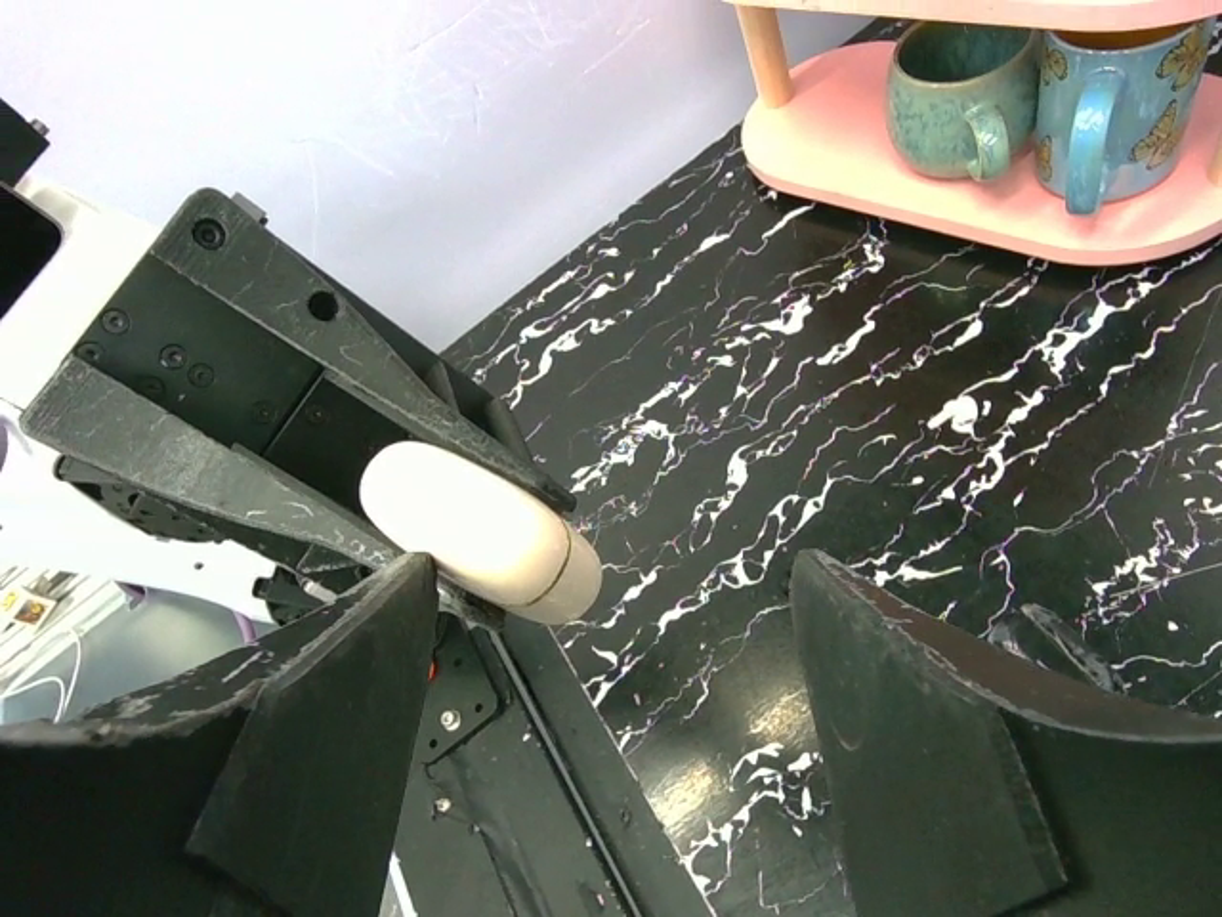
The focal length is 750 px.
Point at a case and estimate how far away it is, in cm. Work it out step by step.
Position in the image: (476, 532)
Opposite edges: (369, 464), (594, 599)
Apparent span = √((594 - 369)² + (599 - 464)²) = 262 px
Physical span ≈ 5.6 cm
Distance from the camera = focal length × physical span / apparent span = 750 × 5.6 / 262 = 16.0 cm
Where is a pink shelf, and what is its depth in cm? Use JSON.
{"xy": [841, 144], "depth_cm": 62.4}
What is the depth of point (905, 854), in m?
0.091
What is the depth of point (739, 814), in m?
0.426
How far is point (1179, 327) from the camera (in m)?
0.468
